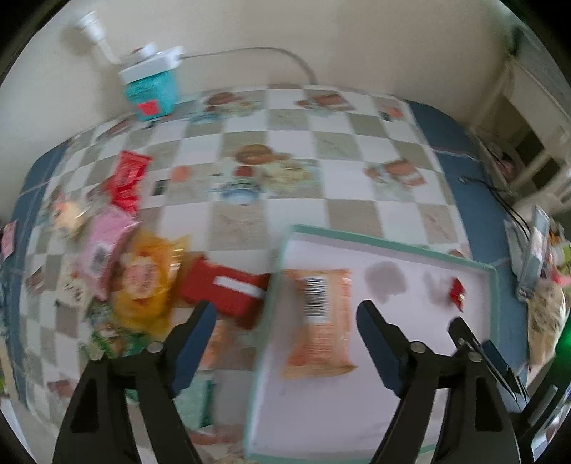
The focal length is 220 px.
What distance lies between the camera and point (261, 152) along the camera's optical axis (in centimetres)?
27.3

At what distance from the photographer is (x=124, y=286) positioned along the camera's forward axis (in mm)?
160

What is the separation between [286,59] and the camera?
295mm

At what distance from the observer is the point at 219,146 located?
0.907ft

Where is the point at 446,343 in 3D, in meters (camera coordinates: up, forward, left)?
(-0.116, 0.188, -0.191)

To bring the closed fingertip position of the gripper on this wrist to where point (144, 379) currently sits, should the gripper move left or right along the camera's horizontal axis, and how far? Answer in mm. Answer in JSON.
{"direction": "left", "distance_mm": 47}

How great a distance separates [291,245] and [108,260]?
21.0 cm

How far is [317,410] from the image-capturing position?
16.6cm

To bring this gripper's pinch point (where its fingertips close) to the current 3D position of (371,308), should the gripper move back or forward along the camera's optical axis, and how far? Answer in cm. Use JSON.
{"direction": "back", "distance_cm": 3.3}

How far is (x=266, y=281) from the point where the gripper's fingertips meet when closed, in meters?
0.072

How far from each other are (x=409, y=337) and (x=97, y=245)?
1.185ft

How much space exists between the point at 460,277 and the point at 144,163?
0.426m

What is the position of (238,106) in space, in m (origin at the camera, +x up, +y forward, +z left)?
(0.235, 0.314, 0.078)

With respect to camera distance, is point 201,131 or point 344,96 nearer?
point 201,131

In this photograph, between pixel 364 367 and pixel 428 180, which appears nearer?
pixel 364 367

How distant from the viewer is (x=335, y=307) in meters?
0.168

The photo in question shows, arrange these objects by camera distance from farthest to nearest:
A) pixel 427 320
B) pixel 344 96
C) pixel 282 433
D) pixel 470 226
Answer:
pixel 344 96 > pixel 470 226 > pixel 427 320 > pixel 282 433

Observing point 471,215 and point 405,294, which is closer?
point 405,294

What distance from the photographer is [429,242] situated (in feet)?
0.774

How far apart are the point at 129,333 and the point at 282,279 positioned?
17.1 cm

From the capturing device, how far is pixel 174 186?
0.251 metres

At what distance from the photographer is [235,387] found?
0.574 ft

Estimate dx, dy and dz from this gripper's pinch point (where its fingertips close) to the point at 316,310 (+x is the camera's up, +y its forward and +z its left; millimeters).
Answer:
(-16, 35, -25)

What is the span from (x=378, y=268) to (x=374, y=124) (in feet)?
0.834

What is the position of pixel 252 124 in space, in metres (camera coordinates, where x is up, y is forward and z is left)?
(0.183, 0.295, 0.048)

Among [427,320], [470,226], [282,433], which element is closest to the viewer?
[282,433]

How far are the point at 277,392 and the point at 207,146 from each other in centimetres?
31.5
